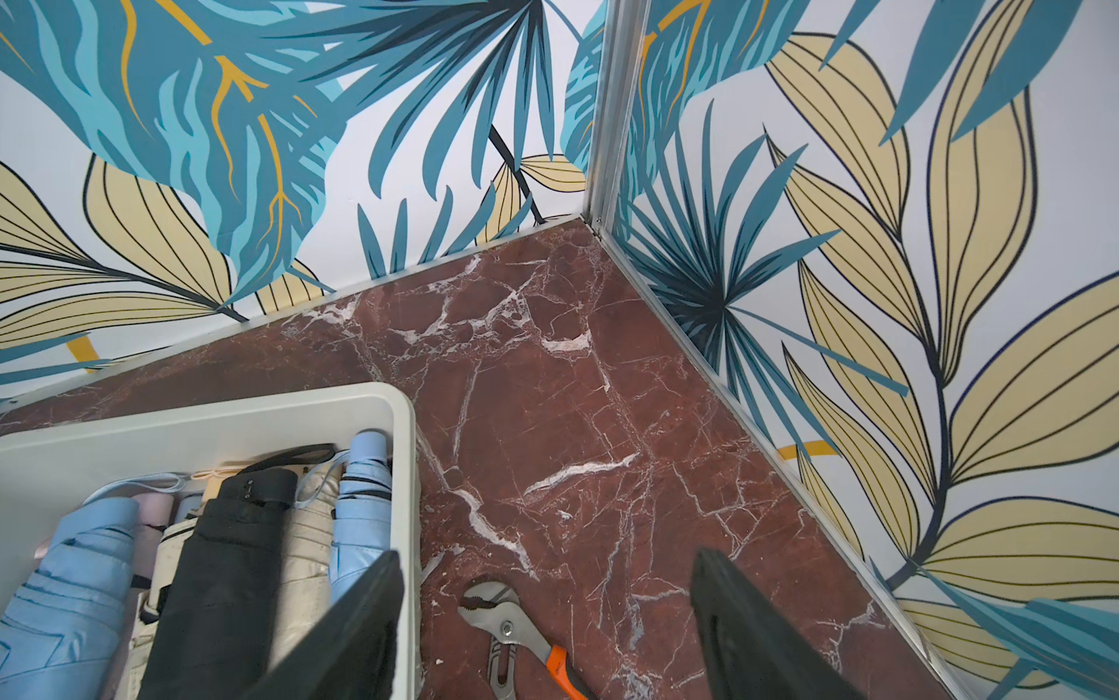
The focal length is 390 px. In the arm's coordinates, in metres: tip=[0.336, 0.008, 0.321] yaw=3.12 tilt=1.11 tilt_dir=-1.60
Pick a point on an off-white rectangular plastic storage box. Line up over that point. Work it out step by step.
Off-white rectangular plastic storage box: at (344, 409)
Spot straight below the gripper: (541, 635)
Gap right in the picture ≈ -0.157 m
Gap up in the picture ≈ 0.128 m
Picture right, in the arm's axes = (cos(yaw), sin(yaw)) = (cos(3.12), sin(3.12)) = (-1.000, 0.022)
Picture up, in the arm's axes = (-sin(yaw), cos(yaw)) = (-0.022, -1.000)
Move = gap right * picture right + gap up * picture up = -0.157 * (-1.000, 0.022) + 0.128 * (-0.022, -1.000) = (0.154, -0.131) m
Target = tip + move = (0.336, 0.008) + (0.154, -0.131) = (0.490, -0.123) m
Length of the move = sqrt(0.154^2 + (-0.131)^2) = 0.202 m
Lined up before moving (within 0.02 m)? 0.202 >= 0.02, so no
